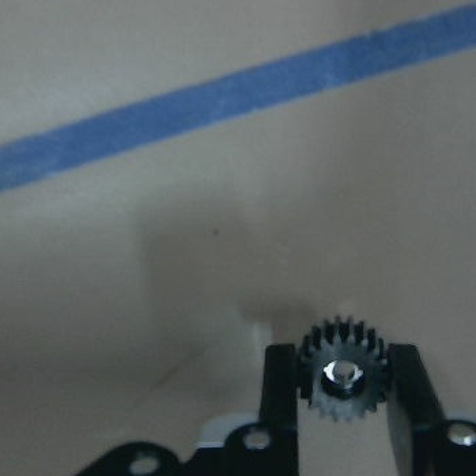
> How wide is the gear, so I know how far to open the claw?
1.9 cm
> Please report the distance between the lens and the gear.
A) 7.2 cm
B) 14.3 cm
B
